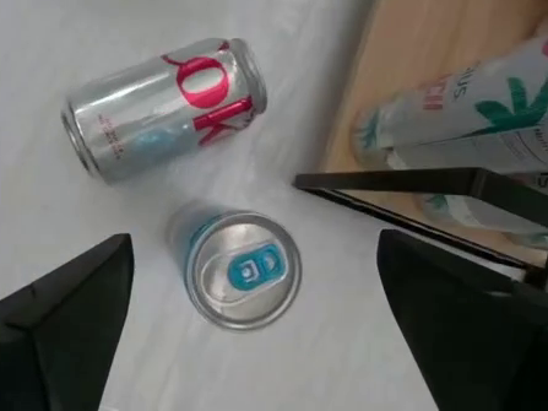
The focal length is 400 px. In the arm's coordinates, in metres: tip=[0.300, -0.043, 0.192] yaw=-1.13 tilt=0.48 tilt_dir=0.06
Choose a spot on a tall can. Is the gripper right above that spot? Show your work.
Tall can: at (506, 117)
Spot straight below the gripper: (216, 245)
Error right in the image ≈ 0.119 m
Error up in the image ≈ 0.055 m
Image right, in the arm's axes = (cos(yaw), sin(yaw)) = (cos(-1.13), sin(-1.13)) = (0.427, -0.904)
Image up, in the arm's axes = (-sin(yaw), cos(yaw)) = (0.904, 0.427)
Move = error right × image right + error up × image up = 0.119 × (0.427, -0.904) + 0.055 × (0.904, 0.427) = (0.101, -0.084) m
Goal = tip + move = (0.300, -0.043) + (0.101, -0.084) = (0.401, -0.127) m
Length of the move = √(0.101² + (-0.084)²) = 0.131 m
Lined up (within 0.02 m)? 0.131 ≥ 0.02, so no
